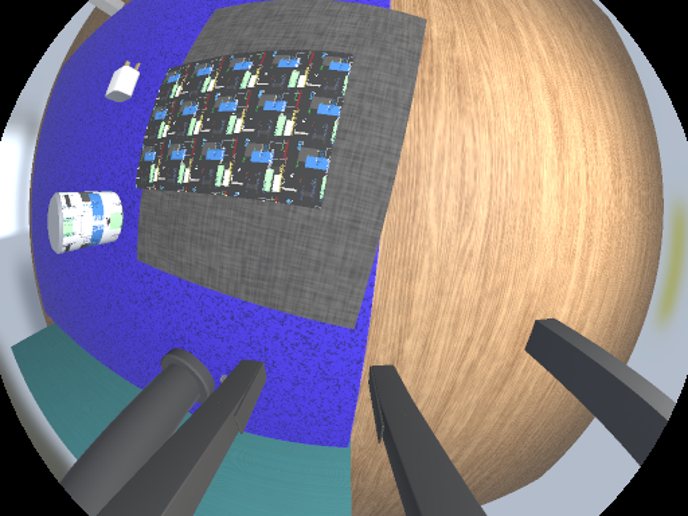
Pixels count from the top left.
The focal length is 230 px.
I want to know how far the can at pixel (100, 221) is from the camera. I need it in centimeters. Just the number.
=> 16.1
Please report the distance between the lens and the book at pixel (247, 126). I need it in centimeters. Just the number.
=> 17.9
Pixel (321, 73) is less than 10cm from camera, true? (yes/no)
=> No.
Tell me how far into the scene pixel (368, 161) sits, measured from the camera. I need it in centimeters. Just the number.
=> 19.4
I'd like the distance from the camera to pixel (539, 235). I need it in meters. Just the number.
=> 0.792
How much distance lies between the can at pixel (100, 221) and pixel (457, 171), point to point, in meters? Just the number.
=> 0.996
